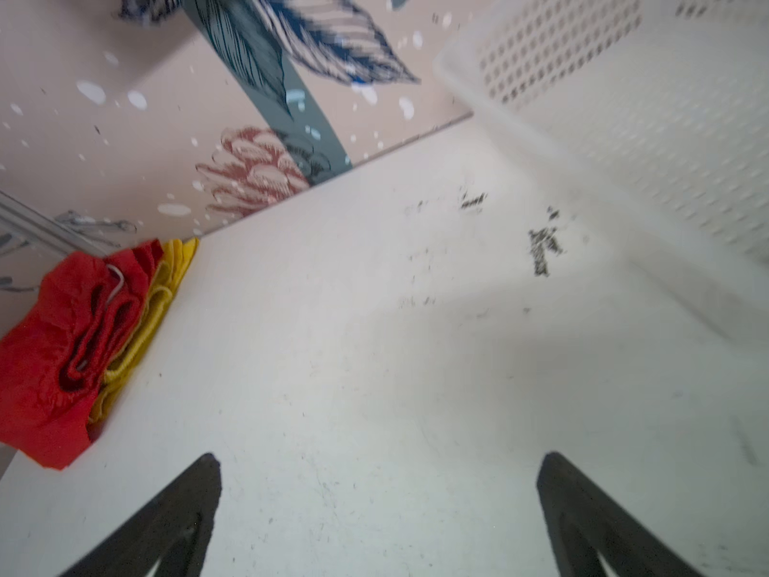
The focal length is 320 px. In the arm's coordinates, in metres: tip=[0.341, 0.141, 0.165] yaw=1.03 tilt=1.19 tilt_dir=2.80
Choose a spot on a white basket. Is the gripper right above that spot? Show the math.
White basket: pixel (679, 105)
Where the gripper would land: (485, 516)
Gap right in the picture ≈ 0.223 m
Gap up in the picture ≈ 0.261 m
Picture right, in the arm's axes = (cos(yaw), sin(yaw)) = (cos(1.03), sin(1.03)) = (0.515, 0.857)
Picture up, in the arm's axes = (-sin(yaw), cos(yaw)) = (-0.857, 0.515)
Move = gap right * picture right + gap up * picture up = 0.223 * (0.515, 0.857) + 0.261 * (-0.857, 0.515) = (-0.109, 0.326) m
Target = tip + move = (0.341, 0.141) + (-0.109, 0.326) = (0.232, 0.467) m
Length of the move = sqrt((-0.109)^2 + 0.326^2) = 0.344 m
Lined up (within 0.02 m)? 0.344 >= 0.02, so no
